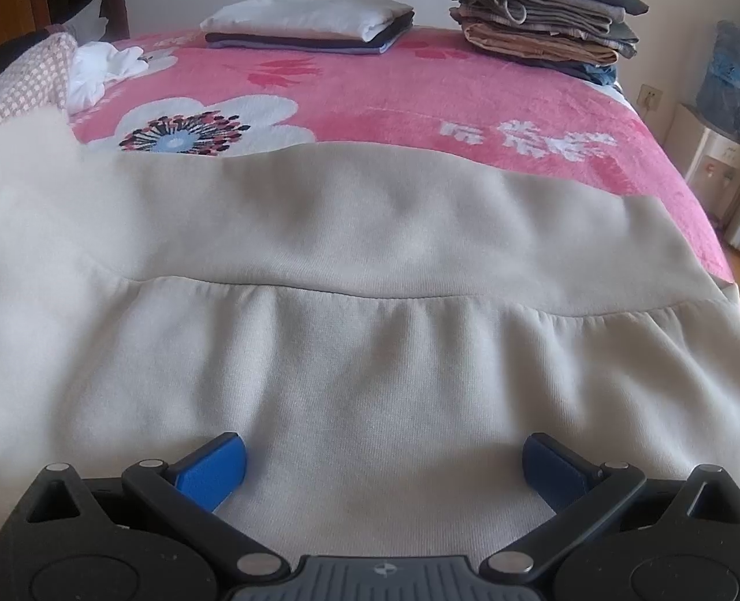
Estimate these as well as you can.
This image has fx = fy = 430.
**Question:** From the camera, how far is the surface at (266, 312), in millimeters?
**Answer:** 160

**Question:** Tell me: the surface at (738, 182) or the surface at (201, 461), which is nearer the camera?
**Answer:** surface at (201, 461)

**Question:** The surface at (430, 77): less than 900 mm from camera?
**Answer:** yes

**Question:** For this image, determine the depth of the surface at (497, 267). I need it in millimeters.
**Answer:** 176

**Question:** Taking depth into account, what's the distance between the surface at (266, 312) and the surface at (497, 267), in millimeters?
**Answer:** 96

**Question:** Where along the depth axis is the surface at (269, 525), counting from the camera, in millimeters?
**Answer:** 115

